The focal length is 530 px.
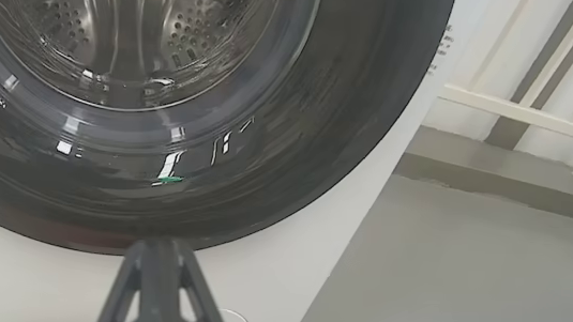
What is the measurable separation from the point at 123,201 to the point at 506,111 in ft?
4.567

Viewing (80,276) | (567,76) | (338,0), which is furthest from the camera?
(567,76)

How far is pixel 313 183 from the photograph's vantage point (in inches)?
17.98

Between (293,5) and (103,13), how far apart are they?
0.511 feet

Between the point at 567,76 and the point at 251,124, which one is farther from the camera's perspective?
the point at 567,76

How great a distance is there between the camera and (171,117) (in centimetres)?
46.6

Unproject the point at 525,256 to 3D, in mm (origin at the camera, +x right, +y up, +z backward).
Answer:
(510, -210, -1276)

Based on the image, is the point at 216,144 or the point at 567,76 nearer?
the point at 216,144

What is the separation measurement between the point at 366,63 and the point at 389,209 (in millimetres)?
857

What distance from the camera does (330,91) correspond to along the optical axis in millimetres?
430

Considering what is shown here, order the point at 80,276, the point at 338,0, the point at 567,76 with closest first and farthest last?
the point at 338,0 → the point at 80,276 → the point at 567,76

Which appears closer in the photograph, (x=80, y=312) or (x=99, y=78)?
(x=99, y=78)

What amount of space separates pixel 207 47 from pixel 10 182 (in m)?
0.204

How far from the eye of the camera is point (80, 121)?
0.442 metres

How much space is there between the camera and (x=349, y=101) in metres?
0.434

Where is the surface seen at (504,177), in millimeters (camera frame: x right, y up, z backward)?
(585, -45, -1598)

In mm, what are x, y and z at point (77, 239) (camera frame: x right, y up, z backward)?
(-182, -70, -434)

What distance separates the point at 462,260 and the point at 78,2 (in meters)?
0.970

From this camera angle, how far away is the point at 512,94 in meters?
1.651

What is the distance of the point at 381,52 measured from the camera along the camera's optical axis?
1.375ft

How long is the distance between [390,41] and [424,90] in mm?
95

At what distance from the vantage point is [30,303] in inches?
20.31

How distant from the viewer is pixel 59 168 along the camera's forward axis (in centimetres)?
41.3
